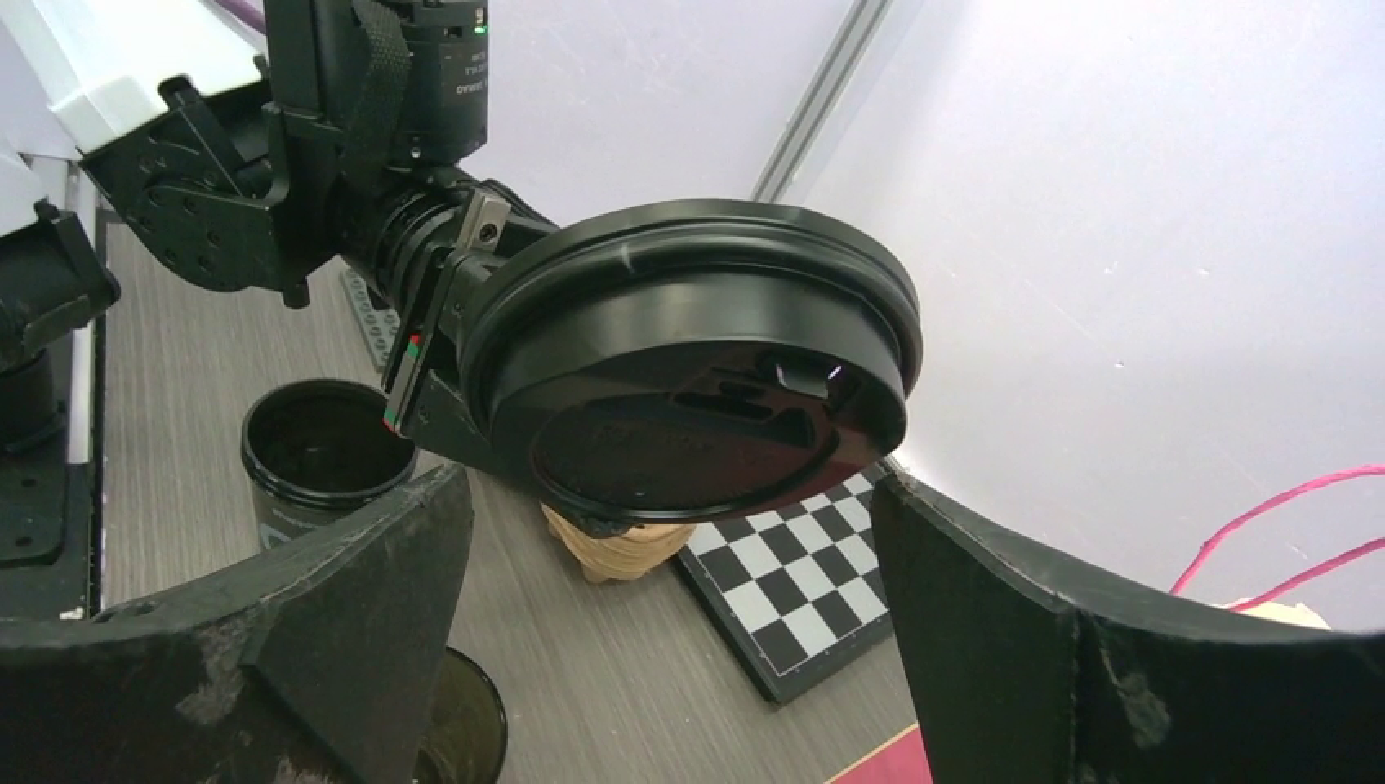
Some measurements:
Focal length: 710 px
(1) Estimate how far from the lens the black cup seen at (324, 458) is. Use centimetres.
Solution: Somewhere near 43.1 centimetres.
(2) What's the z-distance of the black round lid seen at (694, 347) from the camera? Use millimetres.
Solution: I'd estimate 108 millimetres.
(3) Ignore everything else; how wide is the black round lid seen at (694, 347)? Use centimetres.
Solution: 8.5 centimetres
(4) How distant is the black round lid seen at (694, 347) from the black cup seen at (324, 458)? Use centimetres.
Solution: Somewhere around 39.4 centimetres.
